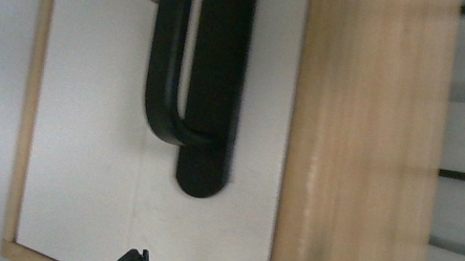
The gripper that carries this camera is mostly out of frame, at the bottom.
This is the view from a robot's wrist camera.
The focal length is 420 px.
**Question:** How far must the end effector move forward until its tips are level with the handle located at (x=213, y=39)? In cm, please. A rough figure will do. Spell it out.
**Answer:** Nine centimetres.

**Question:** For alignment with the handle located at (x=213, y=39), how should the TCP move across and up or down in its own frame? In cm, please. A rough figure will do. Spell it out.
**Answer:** Left by three centimetres / up by three centimetres.

